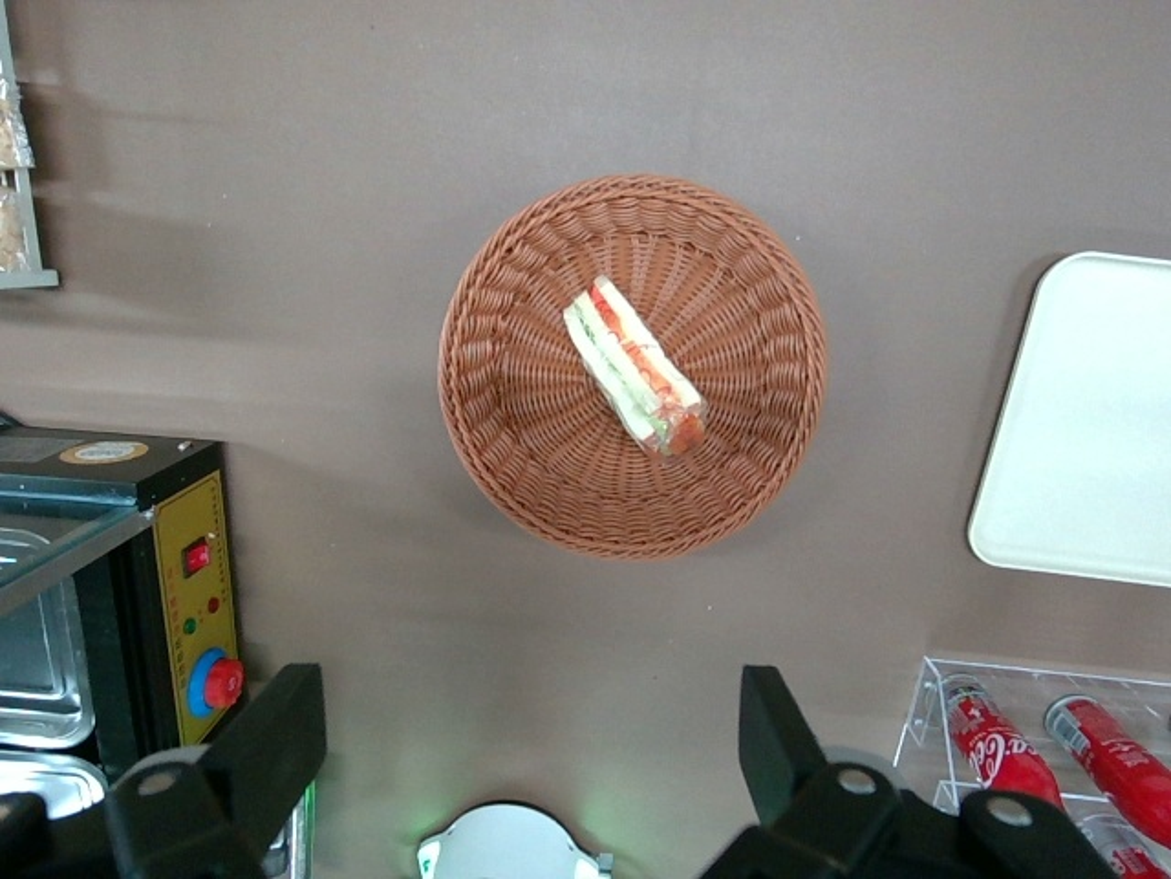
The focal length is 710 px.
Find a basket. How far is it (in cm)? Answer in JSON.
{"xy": [496, 392], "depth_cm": 58.6}
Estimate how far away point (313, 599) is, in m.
0.661
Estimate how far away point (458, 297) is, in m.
0.524
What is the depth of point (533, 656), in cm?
66.6
